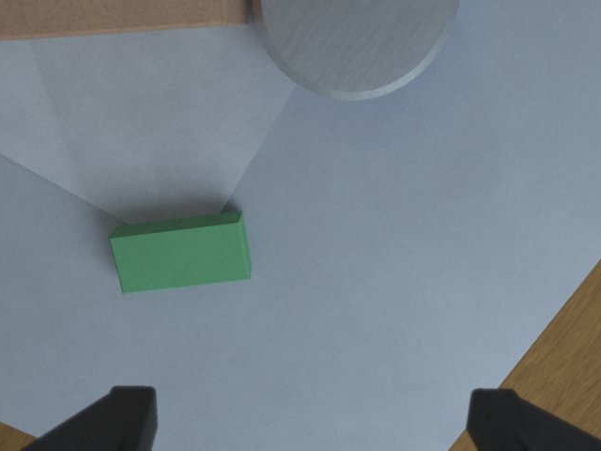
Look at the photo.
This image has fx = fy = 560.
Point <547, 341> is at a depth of 42.8 in.
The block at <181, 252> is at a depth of 11.1 in.
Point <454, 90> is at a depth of 10.8 in.
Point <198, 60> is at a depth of 10.5 in.
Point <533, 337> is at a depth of 12.7 in.
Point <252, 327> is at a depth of 12.5 in.
